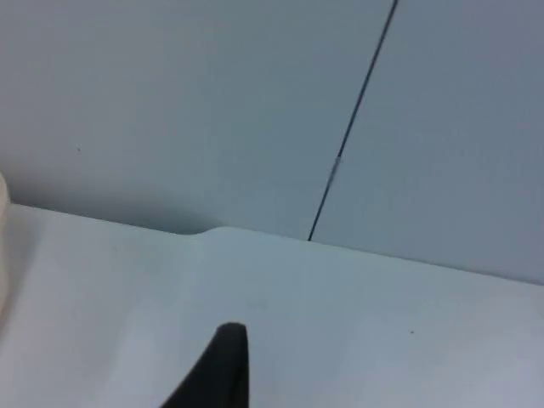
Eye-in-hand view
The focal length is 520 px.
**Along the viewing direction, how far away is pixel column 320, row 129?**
Around 0.508 m.

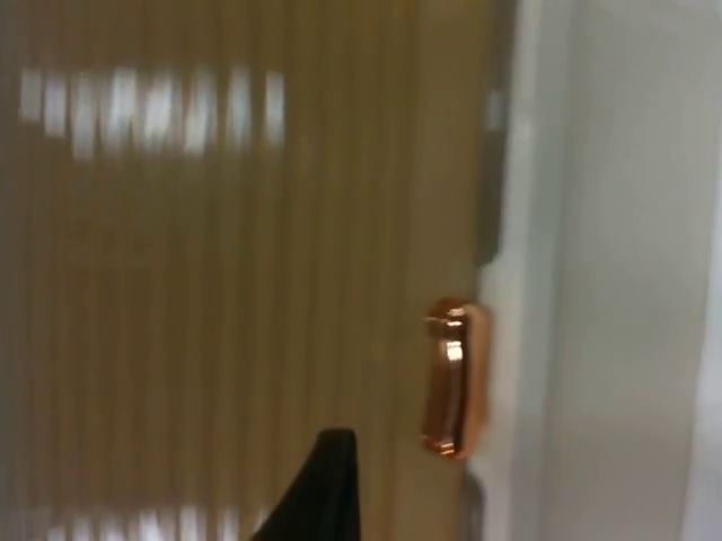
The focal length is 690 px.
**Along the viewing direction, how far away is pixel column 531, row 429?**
Around 0.218 m.

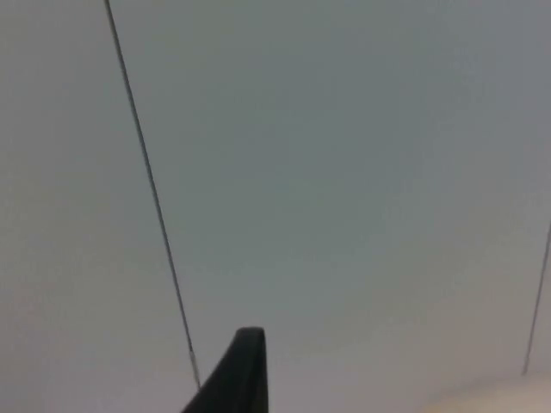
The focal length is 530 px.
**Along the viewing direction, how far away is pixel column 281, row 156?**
Around 0.482 m.

